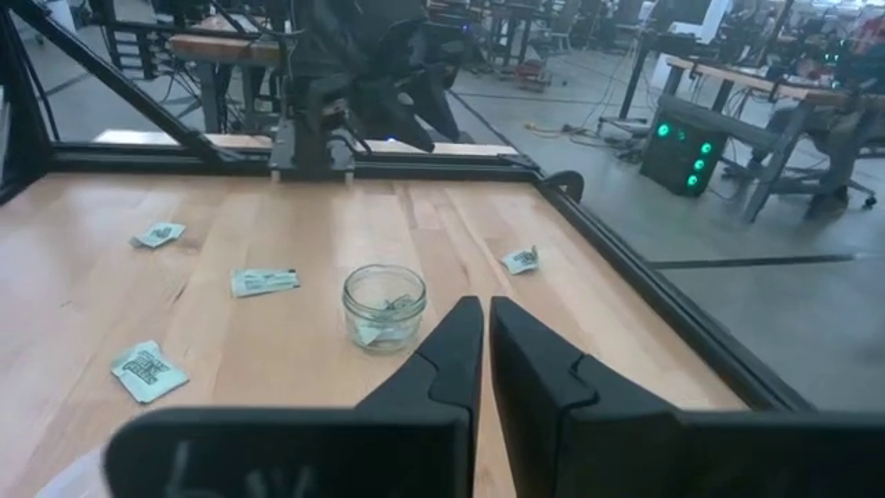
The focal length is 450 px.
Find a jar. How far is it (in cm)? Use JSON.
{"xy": [385, 291], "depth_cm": 40.0}
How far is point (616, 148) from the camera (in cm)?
415.1
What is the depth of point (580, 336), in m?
0.44
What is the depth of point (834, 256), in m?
2.78
